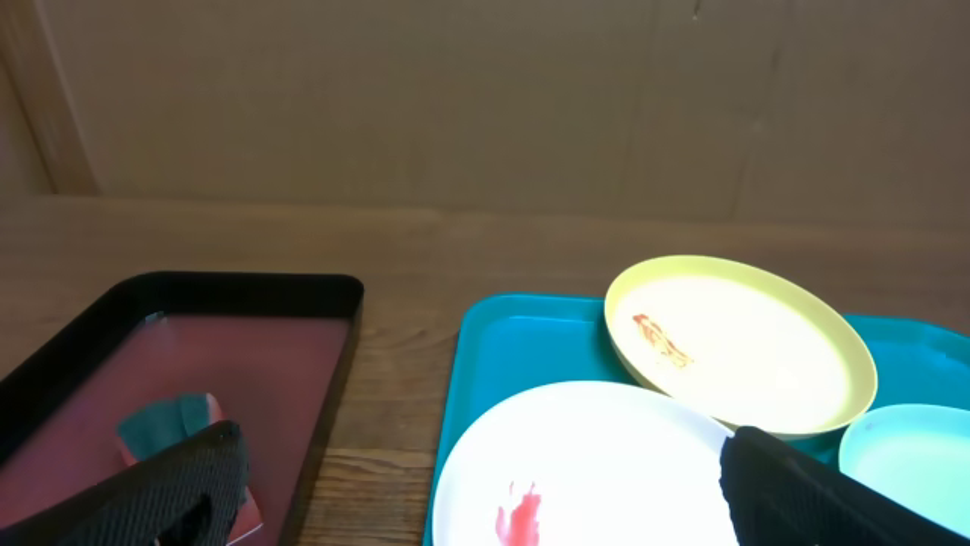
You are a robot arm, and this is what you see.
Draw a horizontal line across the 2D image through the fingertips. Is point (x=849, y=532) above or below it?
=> In the 2D image, point (x=849, y=532) is below the fingertips.
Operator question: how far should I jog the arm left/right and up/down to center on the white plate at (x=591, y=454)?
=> Go 6.2 cm to the right and 15.0 cm down.
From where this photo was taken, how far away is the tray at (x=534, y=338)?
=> The tray at (x=534, y=338) sits about 39.4 cm away.
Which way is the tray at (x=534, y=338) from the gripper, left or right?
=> From what I can see, right.
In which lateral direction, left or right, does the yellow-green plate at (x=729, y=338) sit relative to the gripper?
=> Right, that's it.
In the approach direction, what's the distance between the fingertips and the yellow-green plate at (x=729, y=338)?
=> Roughly 25.6 cm ahead of the tips.
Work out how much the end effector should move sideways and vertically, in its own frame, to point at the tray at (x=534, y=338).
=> The alignment correction needed for the tray at (x=534, y=338) in the tool frame is 3.8 cm to the right and 14.7 cm down.
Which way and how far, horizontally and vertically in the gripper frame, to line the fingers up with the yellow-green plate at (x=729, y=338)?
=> The alignment correction needed for the yellow-green plate at (x=729, y=338) in the gripper's own frame is 19.3 cm to the right and 14.4 cm down.
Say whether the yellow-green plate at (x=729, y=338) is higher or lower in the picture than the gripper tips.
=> In the picture, the yellow-green plate at (x=729, y=338) appears higher than the gripper tips.
